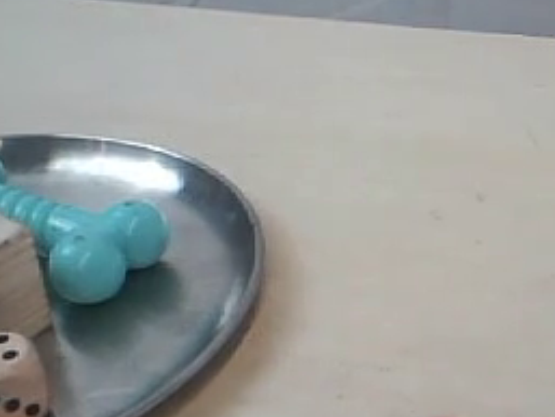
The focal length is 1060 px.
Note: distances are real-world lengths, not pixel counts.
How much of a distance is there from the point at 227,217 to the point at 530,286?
0.144 meters

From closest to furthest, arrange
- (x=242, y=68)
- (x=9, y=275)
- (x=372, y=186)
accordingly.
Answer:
(x=9, y=275)
(x=372, y=186)
(x=242, y=68)

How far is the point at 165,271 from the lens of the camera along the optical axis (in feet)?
1.592

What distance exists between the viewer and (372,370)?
410mm

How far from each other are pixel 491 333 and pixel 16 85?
0.388m

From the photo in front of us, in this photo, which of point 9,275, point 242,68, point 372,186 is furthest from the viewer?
point 242,68

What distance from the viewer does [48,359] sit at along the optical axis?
440 mm

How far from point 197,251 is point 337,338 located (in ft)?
0.302

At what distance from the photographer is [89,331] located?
1.485ft

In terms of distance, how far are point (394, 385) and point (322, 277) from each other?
8.1 centimetres

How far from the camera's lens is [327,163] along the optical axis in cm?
56.1

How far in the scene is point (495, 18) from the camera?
0.807 metres

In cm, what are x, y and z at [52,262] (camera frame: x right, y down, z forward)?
(-9.2, 2.3, 45.9)

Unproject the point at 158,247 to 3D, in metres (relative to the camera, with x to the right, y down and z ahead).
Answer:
(-0.052, 0.017, 0.482)

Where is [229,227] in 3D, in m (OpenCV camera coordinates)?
(-0.021, 0.009, 0.494)

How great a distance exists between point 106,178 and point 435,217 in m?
0.169

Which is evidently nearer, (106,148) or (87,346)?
(87,346)

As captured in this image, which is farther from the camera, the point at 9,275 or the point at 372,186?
the point at 372,186

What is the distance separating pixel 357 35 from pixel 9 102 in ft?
0.726

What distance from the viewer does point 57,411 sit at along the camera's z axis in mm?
412

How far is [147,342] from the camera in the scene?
1.449 ft

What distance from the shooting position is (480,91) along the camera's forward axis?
616mm

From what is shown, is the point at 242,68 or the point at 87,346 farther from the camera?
the point at 242,68
